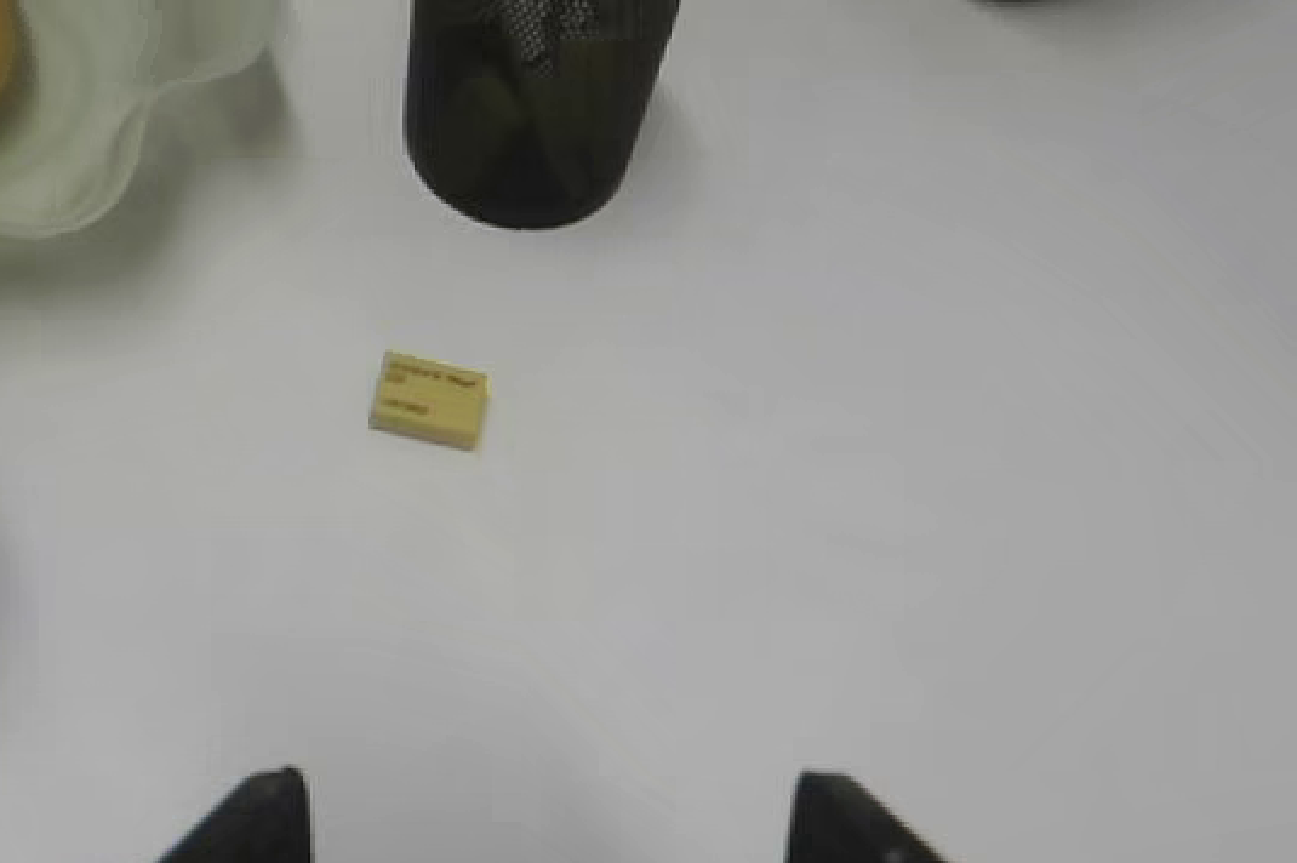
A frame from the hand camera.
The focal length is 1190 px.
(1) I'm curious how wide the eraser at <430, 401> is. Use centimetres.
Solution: Approximately 3.2 centimetres.
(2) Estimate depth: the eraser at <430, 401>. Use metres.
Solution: Approximately 0.343 metres.
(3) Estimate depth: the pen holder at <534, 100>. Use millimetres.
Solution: Approximately 339 millimetres.
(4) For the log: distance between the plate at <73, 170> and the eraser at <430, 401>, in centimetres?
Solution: Approximately 11.9 centimetres.
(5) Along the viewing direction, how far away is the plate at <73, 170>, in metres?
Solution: Approximately 0.338 metres.
